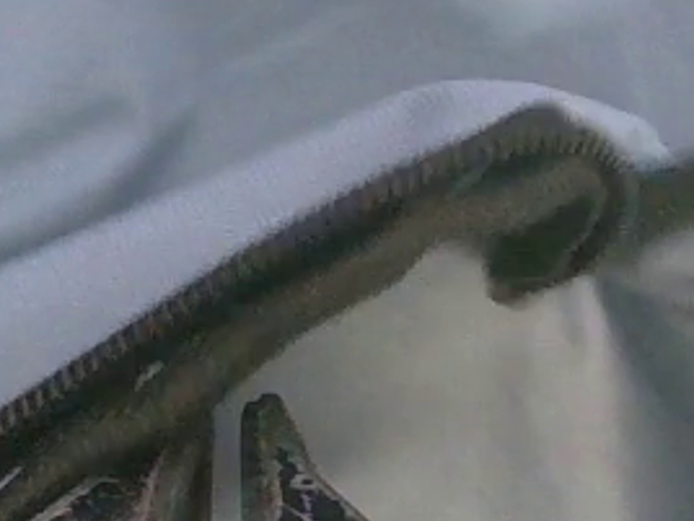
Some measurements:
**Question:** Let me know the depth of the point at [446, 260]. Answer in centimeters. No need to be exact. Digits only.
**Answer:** 19

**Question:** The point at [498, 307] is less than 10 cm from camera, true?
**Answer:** No

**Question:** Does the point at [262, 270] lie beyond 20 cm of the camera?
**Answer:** No

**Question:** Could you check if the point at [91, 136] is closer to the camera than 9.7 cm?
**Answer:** No

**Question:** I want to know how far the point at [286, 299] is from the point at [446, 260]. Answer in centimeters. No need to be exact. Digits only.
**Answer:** 5

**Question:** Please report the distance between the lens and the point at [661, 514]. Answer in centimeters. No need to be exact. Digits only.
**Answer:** 20

